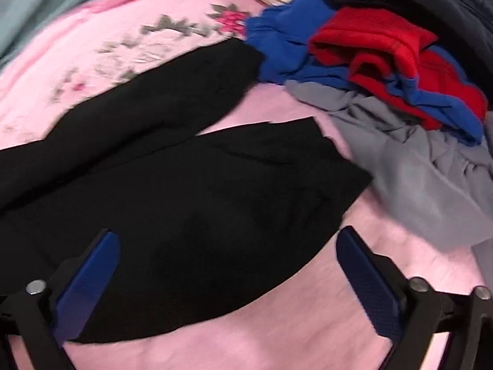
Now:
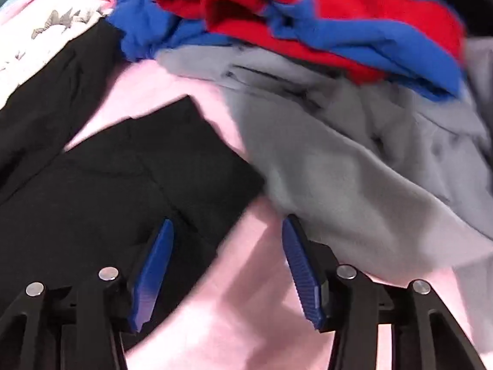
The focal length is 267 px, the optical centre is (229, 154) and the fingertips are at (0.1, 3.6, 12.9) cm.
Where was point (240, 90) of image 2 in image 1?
[349, 121]
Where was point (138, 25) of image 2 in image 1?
[276, 55]
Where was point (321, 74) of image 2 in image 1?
[402, 120]
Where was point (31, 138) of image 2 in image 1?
[173, 114]
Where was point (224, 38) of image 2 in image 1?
[347, 85]
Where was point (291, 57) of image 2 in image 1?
[393, 107]
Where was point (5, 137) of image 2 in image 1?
[139, 107]
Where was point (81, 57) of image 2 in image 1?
[220, 64]
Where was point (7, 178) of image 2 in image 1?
[131, 143]
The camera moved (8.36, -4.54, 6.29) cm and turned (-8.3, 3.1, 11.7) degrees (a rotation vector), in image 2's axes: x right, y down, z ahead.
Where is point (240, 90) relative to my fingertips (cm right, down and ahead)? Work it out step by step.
Match in image 1: (349, 121)
Lens distortion: too large to triangulate
Depth by eye ~ 16.8 cm
Right of the camera = (x - centre x) * depth / focal length = (240 - 229) * 16.8 / 267 = 0.7 cm
Down from the camera = (y - centre y) * depth / focal length = (90 - 154) * 16.8 / 267 = -4.0 cm
From the fingertips = (right, down, depth) - fingertips = (0.7, -4.0, 16.8) - (0.1, 3.6, 12.9) = (0.6, -7.6, 3.9) cm
Is that point where the fingertips would close? no
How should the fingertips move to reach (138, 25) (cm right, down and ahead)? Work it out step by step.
Match in image 1: (276, 55)
Lens distortion: too large to triangulate
Depth by eye ~ 18.8 cm
Right of the camera ~ -7.3 cm
Down from the camera ~ -10.4 cm
From the fingertips = (right, down, depth) - fingertips = (-7.3, -10.4, 18.8) - (0.1, 3.6, 12.9) = (-7.4, -14.0, 5.9) cm
Is that point where the fingertips would close? no
